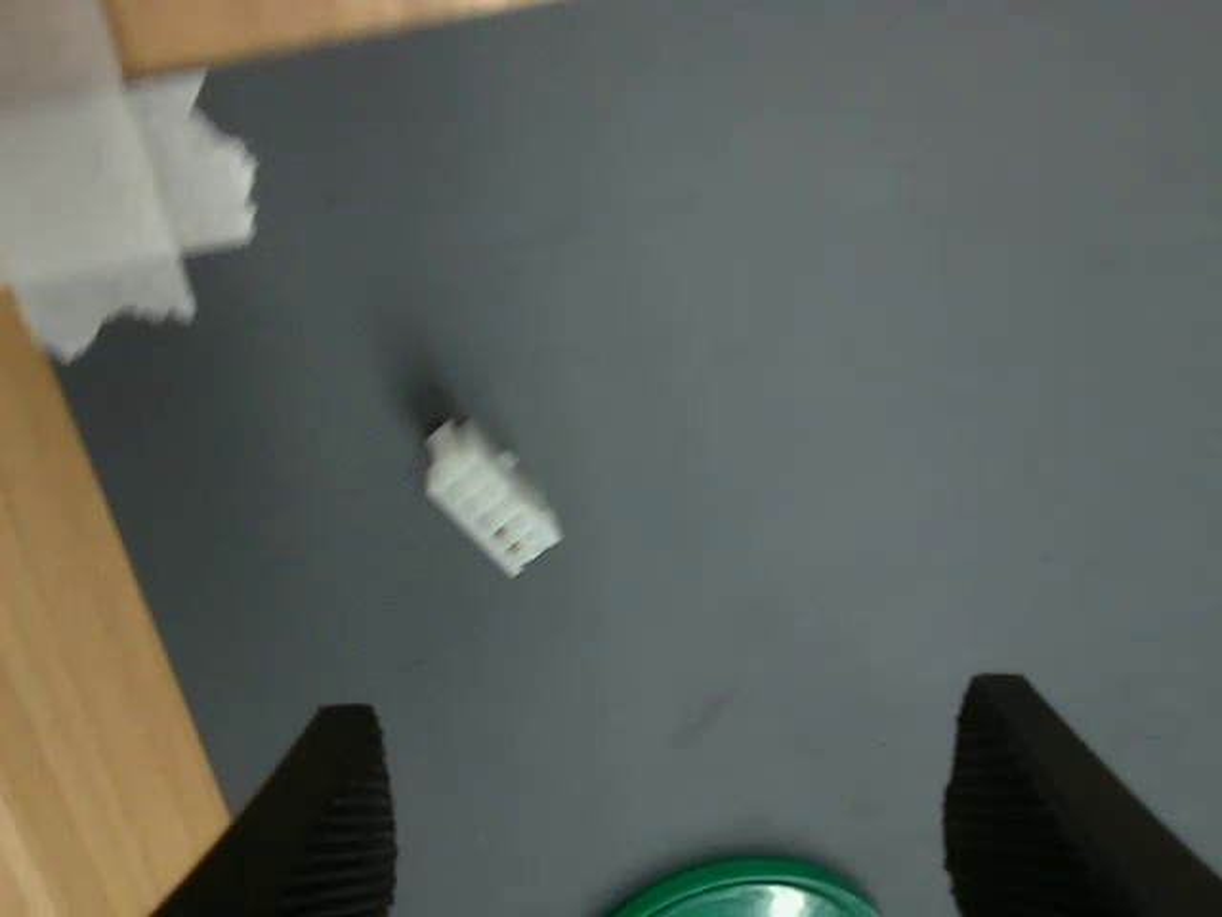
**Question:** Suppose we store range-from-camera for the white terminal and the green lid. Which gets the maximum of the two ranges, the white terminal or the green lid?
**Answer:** The white terminal

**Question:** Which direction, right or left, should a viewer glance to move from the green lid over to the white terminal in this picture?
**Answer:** Left

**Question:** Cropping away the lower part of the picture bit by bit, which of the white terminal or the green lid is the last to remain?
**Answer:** The white terminal

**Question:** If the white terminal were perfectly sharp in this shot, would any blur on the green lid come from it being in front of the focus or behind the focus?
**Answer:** In front of the focus

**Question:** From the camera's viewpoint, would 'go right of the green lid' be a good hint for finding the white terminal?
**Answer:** No

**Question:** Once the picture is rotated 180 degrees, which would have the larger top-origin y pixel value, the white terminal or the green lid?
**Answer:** The white terminal

